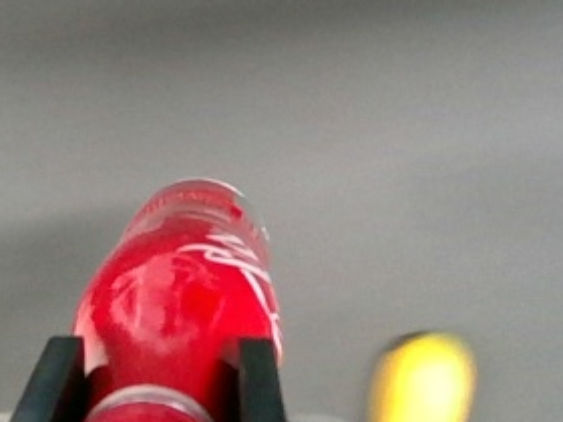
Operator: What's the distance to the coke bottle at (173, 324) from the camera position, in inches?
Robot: 5.8 inches
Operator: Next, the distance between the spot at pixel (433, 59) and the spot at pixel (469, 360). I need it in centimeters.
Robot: 19.4 centimeters
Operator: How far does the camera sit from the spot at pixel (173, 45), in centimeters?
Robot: 46.5 centimeters
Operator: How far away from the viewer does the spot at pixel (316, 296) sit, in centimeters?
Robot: 50.4 centimeters
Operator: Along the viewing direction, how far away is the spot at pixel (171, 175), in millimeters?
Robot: 479 millimeters
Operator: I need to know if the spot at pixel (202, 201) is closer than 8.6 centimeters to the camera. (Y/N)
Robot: N
